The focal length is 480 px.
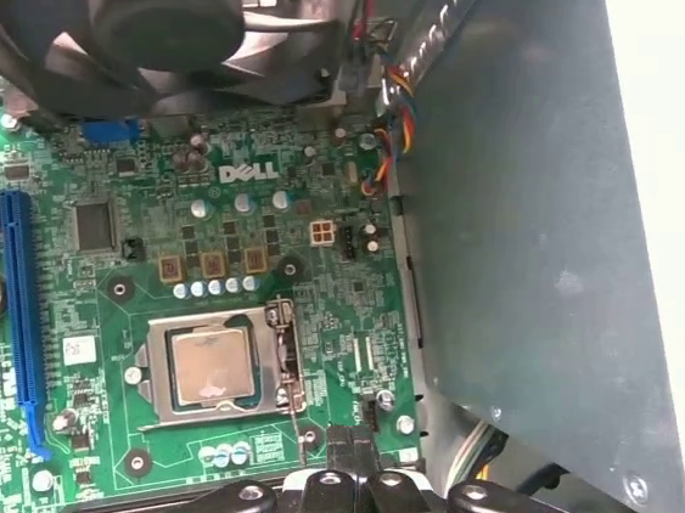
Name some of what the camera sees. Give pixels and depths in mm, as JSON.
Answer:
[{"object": "fan", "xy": [169, 20], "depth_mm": 112}]

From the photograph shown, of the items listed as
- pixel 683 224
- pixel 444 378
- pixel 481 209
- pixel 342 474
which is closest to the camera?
pixel 683 224

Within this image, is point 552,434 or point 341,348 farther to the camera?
point 341,348

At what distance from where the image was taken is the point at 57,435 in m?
0.198

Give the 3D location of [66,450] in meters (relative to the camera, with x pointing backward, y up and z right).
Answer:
(-0.198, -0.082, -0.117)

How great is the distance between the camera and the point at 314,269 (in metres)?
0.218

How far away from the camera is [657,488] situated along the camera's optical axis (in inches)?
3.55

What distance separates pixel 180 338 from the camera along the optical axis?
0.202 m

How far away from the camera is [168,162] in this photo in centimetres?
21.2

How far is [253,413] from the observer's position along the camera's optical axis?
0.676 feet

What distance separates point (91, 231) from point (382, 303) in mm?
132

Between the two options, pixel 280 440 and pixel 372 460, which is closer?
pixel 372 460

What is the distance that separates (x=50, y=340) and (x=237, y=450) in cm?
9.3

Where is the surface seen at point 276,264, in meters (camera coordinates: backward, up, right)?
(-0.215, -0.004, -0.030)

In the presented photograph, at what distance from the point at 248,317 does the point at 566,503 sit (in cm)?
17.9

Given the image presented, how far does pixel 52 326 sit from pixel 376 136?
0.167m

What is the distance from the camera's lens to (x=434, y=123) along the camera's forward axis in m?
0.180

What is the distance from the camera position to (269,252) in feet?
0.704
